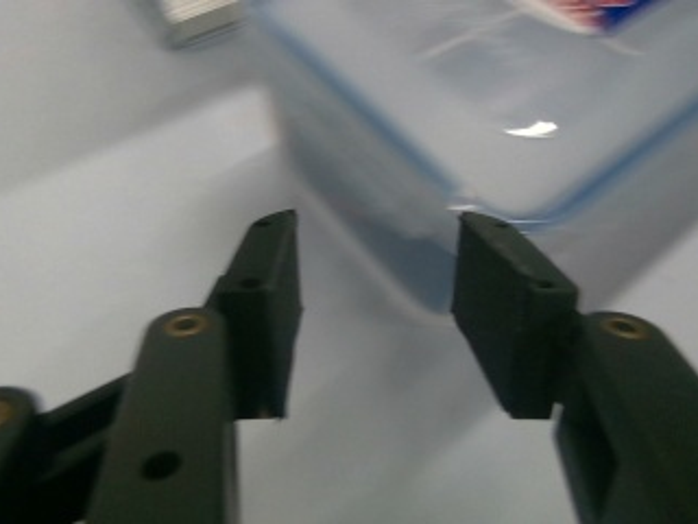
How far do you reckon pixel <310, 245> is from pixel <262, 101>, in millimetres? 80
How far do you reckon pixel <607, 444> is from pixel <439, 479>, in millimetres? 88
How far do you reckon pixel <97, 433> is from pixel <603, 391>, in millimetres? 71
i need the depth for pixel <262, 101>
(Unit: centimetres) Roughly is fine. 22
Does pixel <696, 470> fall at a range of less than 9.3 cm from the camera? yep
